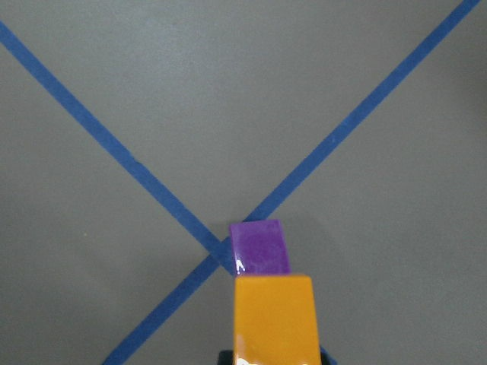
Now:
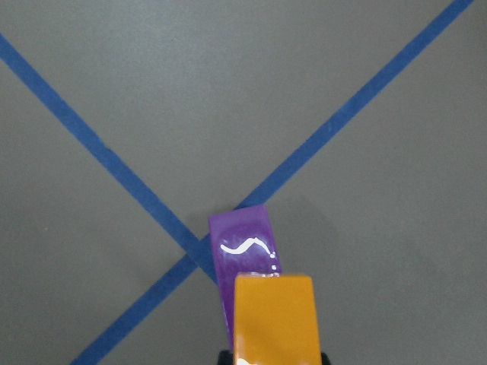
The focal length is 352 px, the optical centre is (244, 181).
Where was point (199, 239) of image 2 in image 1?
[221, 240]
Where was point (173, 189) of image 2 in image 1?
[196, 197]
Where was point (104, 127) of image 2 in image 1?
[133, 142]
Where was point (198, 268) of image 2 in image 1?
[221, 266]
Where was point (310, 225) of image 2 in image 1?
[318, 226]
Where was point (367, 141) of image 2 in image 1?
[366, 150]
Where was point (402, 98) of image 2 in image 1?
[397, 111]
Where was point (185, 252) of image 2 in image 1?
[208, 252]
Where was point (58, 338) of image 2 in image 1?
[99, 330]
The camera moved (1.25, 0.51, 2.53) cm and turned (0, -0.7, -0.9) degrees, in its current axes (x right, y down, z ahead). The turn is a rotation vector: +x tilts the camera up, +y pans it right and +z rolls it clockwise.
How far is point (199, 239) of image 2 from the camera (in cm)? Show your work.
Match in image 1: (221, 240)
Lens distortion: small
Without the rotation = (221, 240) rotated by (0, 0.7, 0.9) degrees = (224, 240)
Parallax in x = 224 - 199 = 25 px
Pixels from centre = 224 - 244 = -20 px
Depth = (focal length * move right - pixels from centre * move ahead) / parallax = (352 * 1.25 - (-20) * 2.53) / 25 = (440 - (-50.6)) / 25 = 490.6 / 25 = 19.6 cm
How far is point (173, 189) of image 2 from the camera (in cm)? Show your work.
Match in image 1: (196, 197)
Lens distortion: small
Without the rotation = (196, 197) rotated by (0, 0.7, 0.9) degrees = (200, 196)
Parallax in x = 200 - 173 = 27 px
Pixels from centre = 200 - 244 = -44 px
Depth = (focal length * move right - pixels from centre * move ahead) / parallax = (352 * 1.25 - (-44) * 2.53) / 27 = (440 - (-111.32)) / 27 = 551.32 / 27 = 20.4 cm
